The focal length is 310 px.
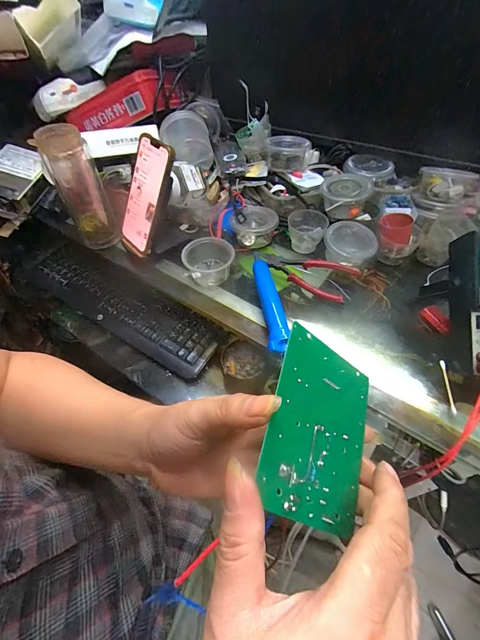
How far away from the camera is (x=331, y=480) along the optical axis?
194 millimetres

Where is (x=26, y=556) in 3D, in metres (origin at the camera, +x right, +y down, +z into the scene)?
(-0.155, 0.172, 0.225)

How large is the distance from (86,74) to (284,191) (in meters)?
0.390

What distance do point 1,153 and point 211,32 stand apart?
0.427 metres

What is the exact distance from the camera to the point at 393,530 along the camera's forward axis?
14.7cm

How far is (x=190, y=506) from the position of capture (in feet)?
1.478

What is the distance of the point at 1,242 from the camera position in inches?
24.13

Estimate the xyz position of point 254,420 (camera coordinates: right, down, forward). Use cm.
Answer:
(0.8, 5.7, 17.5)

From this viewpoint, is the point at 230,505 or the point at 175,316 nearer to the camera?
the point at 230,505

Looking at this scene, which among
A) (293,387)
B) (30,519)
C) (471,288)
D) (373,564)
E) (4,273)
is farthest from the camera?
(4,273)

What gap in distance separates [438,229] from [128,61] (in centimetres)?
56.6

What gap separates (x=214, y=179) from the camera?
1.751ft

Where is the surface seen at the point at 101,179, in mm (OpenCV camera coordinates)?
(-237, -241, 531)

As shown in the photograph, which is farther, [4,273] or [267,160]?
[4,273]

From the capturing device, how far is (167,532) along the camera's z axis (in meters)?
0.431

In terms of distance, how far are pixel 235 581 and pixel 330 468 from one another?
87 mm

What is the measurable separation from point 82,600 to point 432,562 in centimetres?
109.7

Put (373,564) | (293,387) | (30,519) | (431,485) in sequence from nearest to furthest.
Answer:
(373,564), (293,387), (30,519), (431,485)

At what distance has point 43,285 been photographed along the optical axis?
64.2cm

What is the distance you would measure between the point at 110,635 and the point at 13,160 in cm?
71.8

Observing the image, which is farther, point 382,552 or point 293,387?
point 293,387

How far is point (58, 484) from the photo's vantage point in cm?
30.2

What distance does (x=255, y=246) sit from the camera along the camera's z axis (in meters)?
0.530
